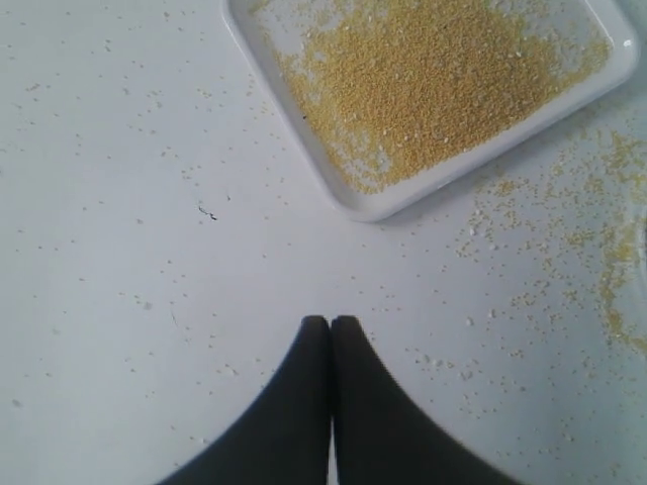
The vector from the white tray at 364,208 to pixel 278,22 has a length of 14.3 centimeters.
Between pixel 326,204 and pixel 162,407, the distance is 16.3 centimeters.
Relative to the camera, the white tray at 364,208 sits at a depth of 33.3 centimeters.
Between pixel 623,202 and pixel 234,309, the distance is 28.2 centimeters.
Pixel 437,393 appears at a camera distance of 32.4 centimeters.
The camera sees pixel 522,146 at a depth of 35.7 centimeters.
